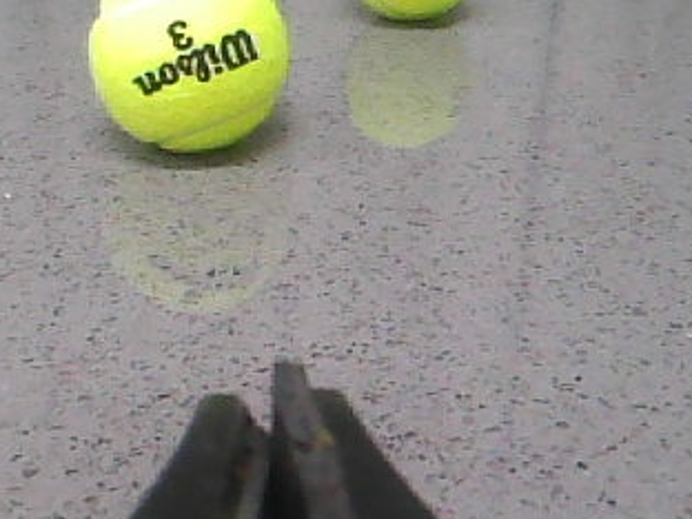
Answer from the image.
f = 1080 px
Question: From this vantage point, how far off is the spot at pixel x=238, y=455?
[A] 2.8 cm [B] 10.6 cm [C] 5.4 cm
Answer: B

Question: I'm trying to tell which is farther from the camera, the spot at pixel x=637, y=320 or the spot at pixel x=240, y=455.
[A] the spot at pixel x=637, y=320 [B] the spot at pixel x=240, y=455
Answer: A

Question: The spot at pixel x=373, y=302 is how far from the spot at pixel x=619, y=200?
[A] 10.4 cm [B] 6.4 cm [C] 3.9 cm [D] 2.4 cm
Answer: A

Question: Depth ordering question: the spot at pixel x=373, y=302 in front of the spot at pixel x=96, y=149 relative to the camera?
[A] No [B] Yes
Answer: B

